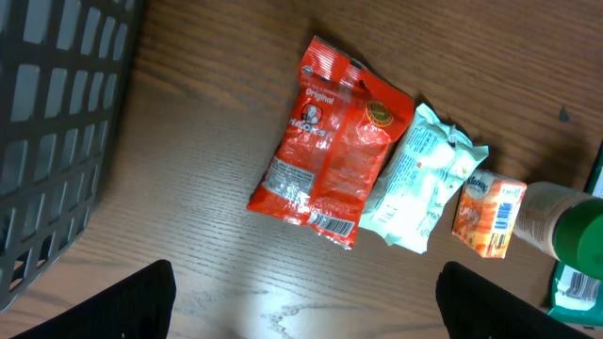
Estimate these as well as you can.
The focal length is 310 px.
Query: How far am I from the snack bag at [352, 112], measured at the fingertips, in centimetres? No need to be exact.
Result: Looks like 19cm.
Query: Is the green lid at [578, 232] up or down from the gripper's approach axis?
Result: You'd move down.
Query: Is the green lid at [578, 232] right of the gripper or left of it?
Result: For the green lid at [578, 232], it's right.
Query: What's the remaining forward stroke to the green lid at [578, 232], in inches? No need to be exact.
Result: Close to 5in.
